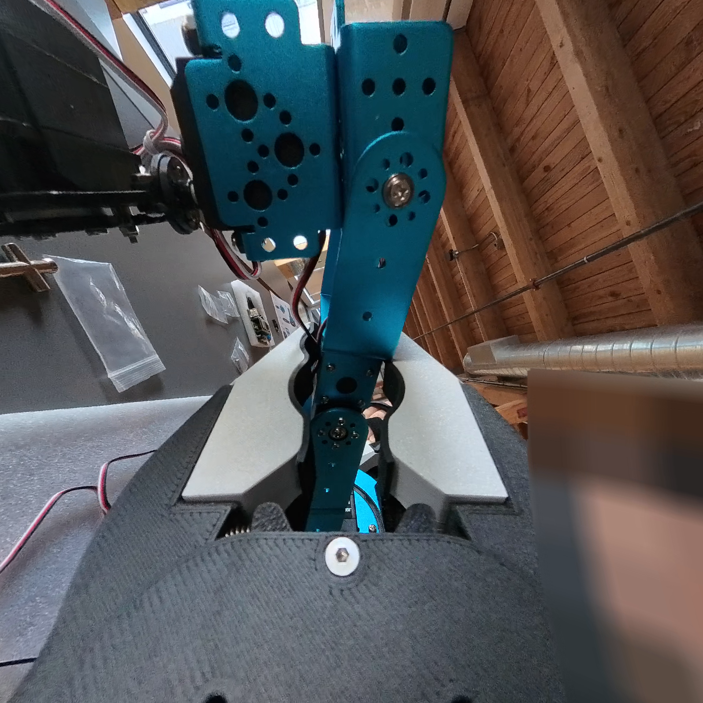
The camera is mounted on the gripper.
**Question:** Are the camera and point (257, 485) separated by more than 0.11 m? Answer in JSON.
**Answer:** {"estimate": false}

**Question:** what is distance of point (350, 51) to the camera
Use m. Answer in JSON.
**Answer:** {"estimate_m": 0.065}

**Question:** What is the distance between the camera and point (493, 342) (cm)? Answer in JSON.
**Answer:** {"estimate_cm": 342.0}

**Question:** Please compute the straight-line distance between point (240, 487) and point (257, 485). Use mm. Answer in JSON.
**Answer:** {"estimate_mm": 4}

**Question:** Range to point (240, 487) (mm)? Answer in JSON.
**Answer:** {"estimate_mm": 65}

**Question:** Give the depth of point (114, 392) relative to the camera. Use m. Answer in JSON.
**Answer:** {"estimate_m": 0.197}

